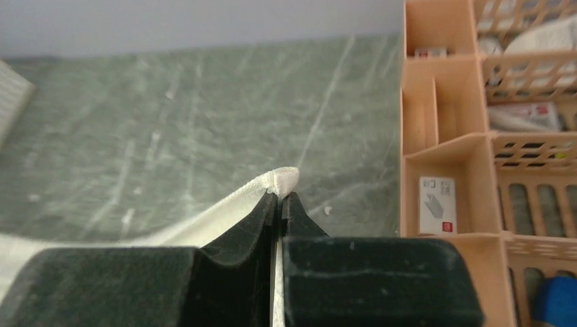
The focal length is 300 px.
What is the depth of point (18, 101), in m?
0.523
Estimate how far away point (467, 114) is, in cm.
28.1
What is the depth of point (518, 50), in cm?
32.4
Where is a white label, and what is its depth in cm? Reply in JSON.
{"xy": [437, 214], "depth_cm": 26.1}
